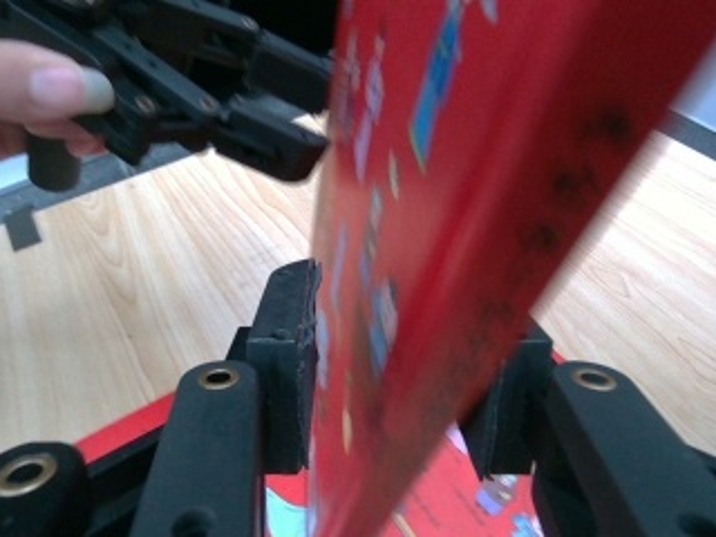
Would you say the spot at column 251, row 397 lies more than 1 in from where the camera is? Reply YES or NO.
YES
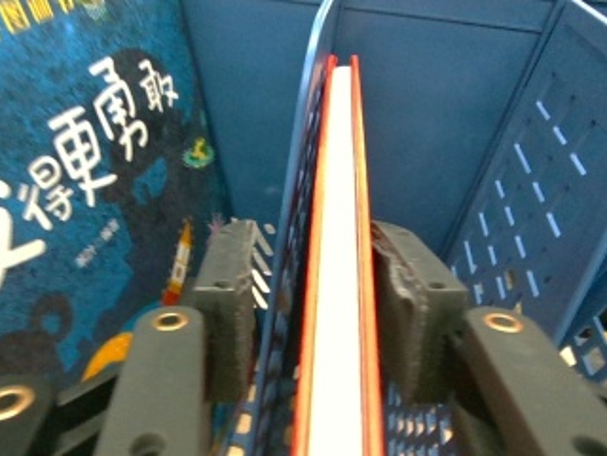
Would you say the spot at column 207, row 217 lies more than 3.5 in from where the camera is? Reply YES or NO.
YES
